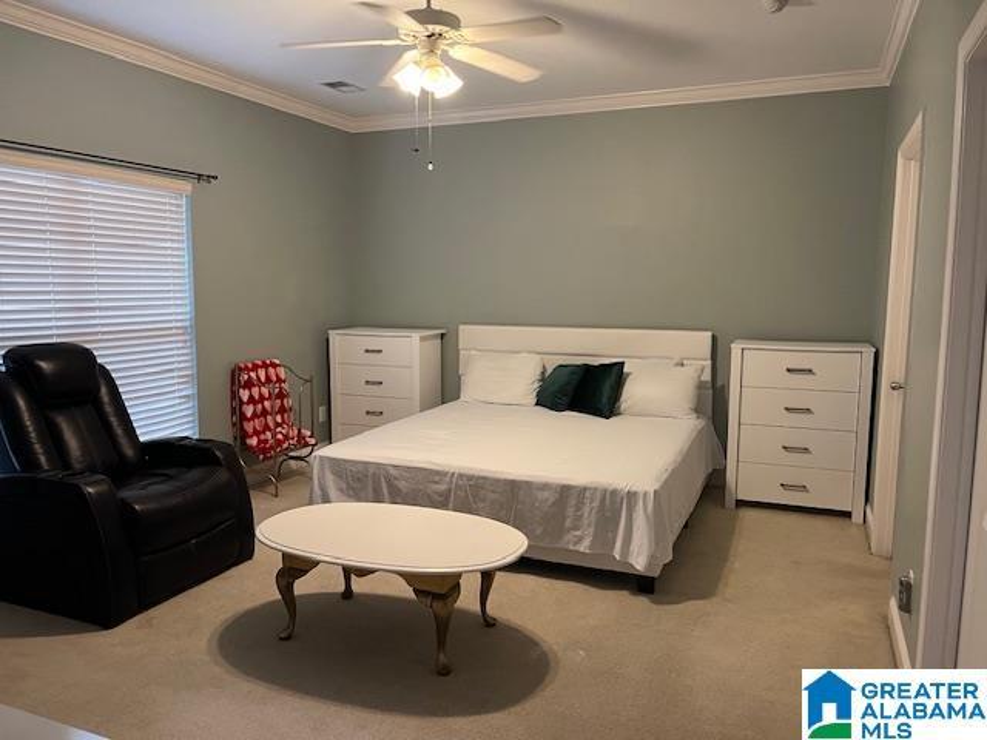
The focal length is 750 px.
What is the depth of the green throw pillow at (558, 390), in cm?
471.9
